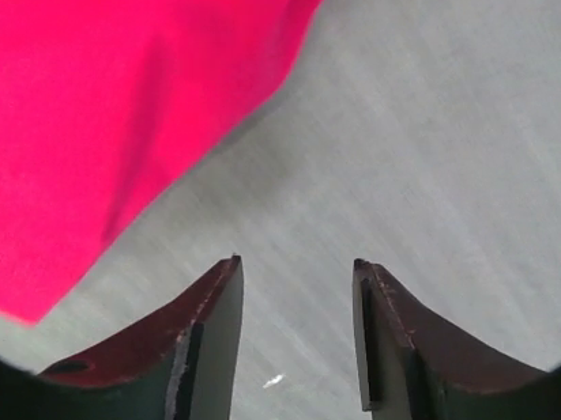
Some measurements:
Query: Robot self-check: advance 10 cm in gripper direction; still short of the pink-red cloth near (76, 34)? Answer in JSON.
Result: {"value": false}
Query: If the gripper were to line up with the pink-red cloth, would it shift left or right? Answer in JSON.
Result: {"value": "left"}
